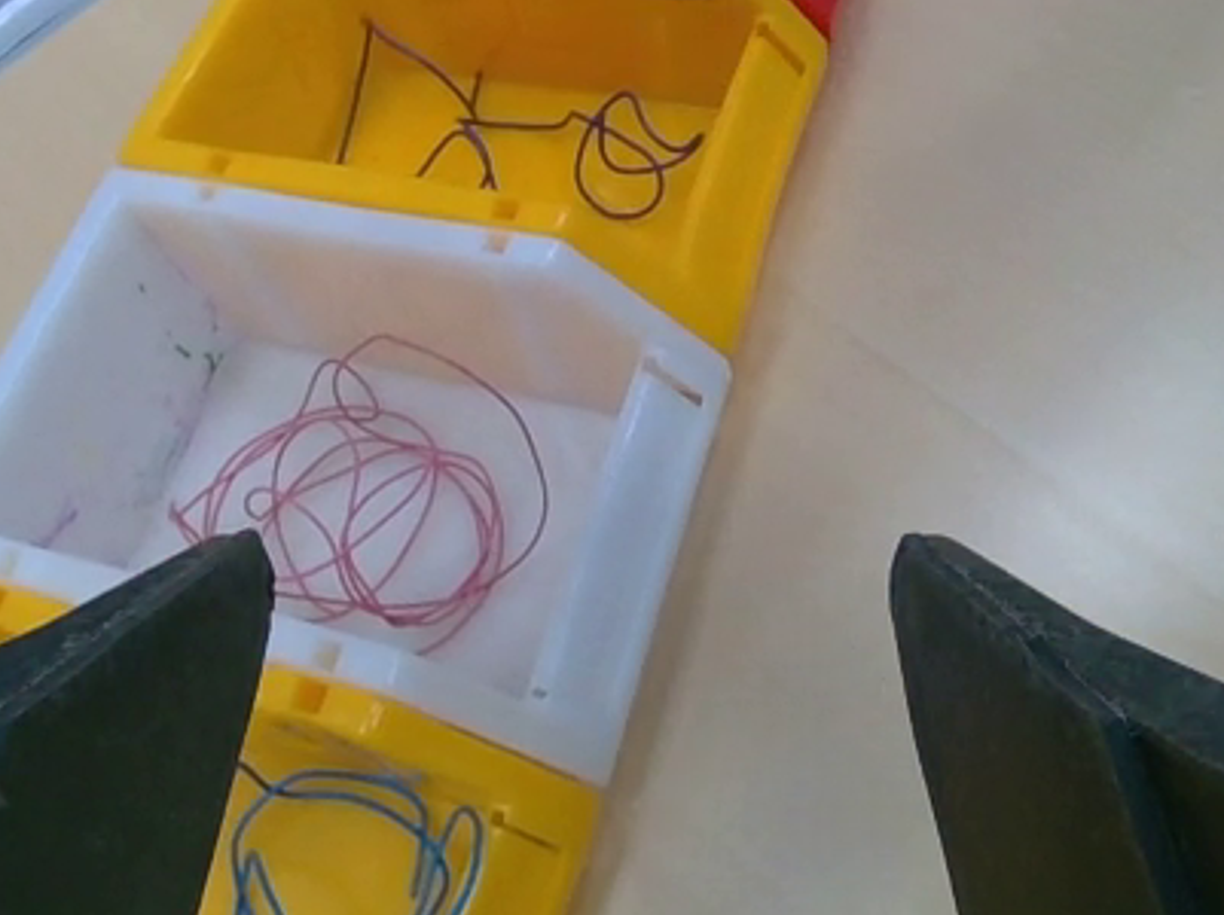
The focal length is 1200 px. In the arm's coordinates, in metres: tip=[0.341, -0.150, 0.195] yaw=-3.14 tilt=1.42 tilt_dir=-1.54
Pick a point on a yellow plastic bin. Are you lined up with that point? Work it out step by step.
Yellow plastic bin: pixel (282, 96)
Going straight down, the gripper lands at: (742, 839)
Offset right in the image ≈ -0.134 m
Offset up in the image ≈ 0.228 m
Image right, in the arm's axes = (cos(yaw), sin(yaw)) = (cos(-3.14), sin(-3.14)) = (-1.000, -0.002)
Image up, in the arm's axes = (-sin(yaw), cos(yaw)) = (0.002, -1.000)
Move = offset right · image right + offset up · image up = -0.134 · (-1.000, -0.002) + 0.228 · (0.002, -1.000) = (0.134, -0.228) m
New position = tip + move = (0.341, -0.150) + (0.134, -0.228) = (0.475, -0.378) m
Length of the move = √(0.134² + (-0.228)²) = 0.264 m
Lined up (within 0.02 m)? 0.264 ≥ 0.02, so no
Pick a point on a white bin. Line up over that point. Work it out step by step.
White bin: pixel (193, 303)
Going straight down, the gripper lands at: (742, 839)
Offset right in the image ≈ -0.158 m
Offset up in the image ≈ 0.158 m
Image right, in the arm's axes = (cos(yaw), sin(yaw)) = (cos(-3.14), sin(-3.14)) = (-1.000, -0.002)
Image up, in the arm's axes = (-sin(yaw), cos(yaw)) = (0.002, -1.000)
Move = offset right · image right + offset up · image up = -0.158 · (-1.000, -0.002) + 0.158 · (0.002, -1.000) = (0.158, -0.158) m
New position = tip + move = (0.341, -0.150) + (0.158, -0.158) = (0.499, -0.308) m
Length of the move = √(0.158² + (-0.158)²) = 0.223 m
Lined up already (within 0.02 m)? 0.223 ≥ 0.02, so no
